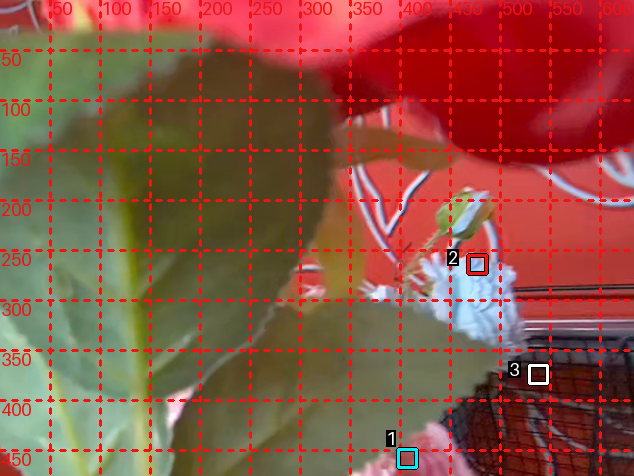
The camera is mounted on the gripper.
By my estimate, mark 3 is 59.6 cm from the camera.
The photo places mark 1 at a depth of 20.3 cm.
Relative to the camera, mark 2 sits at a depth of 37.9 cm.
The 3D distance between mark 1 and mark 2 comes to 19.4 cm.
